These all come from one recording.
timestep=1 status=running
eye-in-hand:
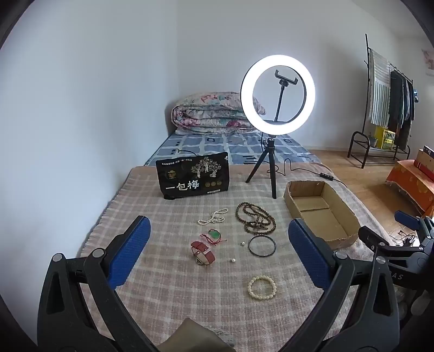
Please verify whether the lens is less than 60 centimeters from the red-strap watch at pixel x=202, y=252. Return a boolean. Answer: True
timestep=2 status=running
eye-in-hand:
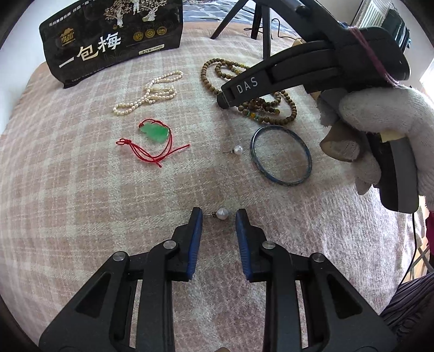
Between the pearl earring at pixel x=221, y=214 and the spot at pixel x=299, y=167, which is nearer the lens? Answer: pearl earring at pixel x=221, y=214
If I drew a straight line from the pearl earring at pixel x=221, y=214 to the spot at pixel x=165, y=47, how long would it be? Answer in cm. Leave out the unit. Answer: 29.0
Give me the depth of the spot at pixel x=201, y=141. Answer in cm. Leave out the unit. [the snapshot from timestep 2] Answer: 15.3
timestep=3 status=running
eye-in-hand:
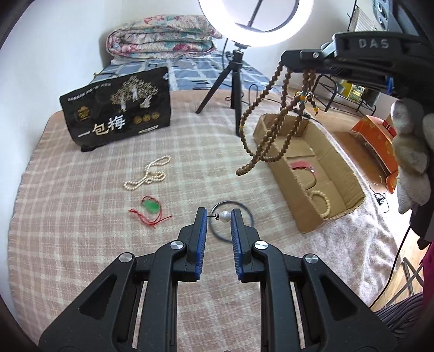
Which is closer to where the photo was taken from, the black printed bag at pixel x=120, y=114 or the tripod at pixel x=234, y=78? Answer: black printed bag
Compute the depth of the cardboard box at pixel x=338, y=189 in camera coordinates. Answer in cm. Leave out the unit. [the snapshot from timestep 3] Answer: 31.9
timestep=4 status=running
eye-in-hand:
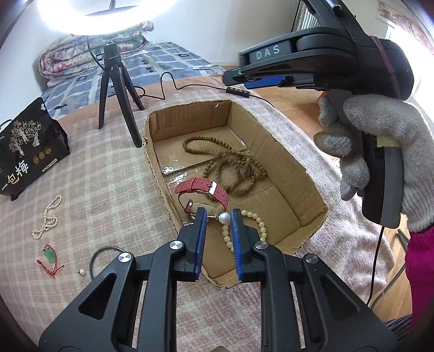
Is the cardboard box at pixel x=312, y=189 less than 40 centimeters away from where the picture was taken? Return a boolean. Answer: True
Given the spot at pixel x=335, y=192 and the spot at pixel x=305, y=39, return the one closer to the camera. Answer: spot at pixel x=305, y=39
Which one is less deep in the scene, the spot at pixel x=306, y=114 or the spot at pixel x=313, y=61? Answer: spot at pixel x=313, y=61
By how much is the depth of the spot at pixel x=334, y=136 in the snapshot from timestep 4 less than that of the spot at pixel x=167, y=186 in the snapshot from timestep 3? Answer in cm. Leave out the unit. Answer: 17.7
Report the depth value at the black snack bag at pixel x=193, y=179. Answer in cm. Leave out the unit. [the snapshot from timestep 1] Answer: 55.6
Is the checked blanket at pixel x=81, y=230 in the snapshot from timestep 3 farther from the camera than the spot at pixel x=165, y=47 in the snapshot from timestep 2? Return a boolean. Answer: False
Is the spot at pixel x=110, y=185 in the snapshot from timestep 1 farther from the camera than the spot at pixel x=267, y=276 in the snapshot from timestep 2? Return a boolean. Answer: True
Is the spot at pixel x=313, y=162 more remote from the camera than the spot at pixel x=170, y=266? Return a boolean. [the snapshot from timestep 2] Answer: True
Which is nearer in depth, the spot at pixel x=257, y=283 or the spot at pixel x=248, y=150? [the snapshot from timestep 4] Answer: spot at pixel x=257, y=283
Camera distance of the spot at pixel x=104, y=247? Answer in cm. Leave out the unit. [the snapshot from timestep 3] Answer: 18.6
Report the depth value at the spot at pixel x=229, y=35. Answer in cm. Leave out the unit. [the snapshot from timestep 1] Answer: 133.0
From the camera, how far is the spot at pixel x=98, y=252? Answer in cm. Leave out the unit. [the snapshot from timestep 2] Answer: 9.6
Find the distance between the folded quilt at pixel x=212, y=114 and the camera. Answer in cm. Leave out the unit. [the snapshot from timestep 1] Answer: 127.2
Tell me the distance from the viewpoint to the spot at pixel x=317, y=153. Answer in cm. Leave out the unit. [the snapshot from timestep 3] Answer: 37.9
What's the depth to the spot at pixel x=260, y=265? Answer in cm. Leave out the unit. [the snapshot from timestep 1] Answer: 33.0
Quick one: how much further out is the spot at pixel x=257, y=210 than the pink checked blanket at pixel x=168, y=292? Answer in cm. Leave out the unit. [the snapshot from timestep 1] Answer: 23.5
